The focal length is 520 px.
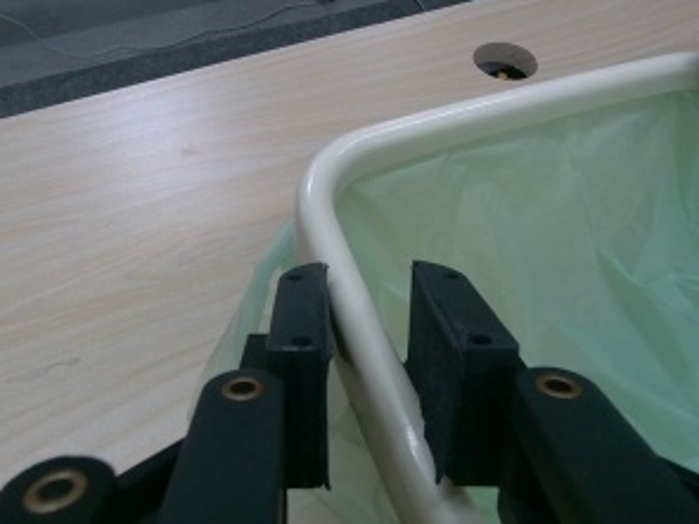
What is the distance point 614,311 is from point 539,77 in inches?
11.28

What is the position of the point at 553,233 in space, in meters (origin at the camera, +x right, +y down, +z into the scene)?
(0.065, -0.009, 0.167)

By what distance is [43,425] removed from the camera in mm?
230

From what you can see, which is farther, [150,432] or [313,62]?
[313,62]

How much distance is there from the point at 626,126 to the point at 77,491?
0.175 meters

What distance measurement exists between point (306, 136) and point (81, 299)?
0.176 metres

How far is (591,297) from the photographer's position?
17.0cm

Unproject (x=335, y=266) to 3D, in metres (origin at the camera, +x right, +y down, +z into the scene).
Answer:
(-0.003, 0.001, 0.098)

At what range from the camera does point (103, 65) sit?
4.637 feet

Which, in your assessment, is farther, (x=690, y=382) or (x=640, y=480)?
(x=690, y=382)

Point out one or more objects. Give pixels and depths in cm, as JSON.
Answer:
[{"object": "green bag", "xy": [581, 224], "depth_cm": 16.9}]

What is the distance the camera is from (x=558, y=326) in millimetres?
169

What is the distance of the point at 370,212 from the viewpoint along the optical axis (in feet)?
0.444

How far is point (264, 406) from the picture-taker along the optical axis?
65 millimetres

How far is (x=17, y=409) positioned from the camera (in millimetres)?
234

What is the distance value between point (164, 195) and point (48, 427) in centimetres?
14.7

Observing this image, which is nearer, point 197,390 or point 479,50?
point 197,390

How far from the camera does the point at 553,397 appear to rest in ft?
0.221
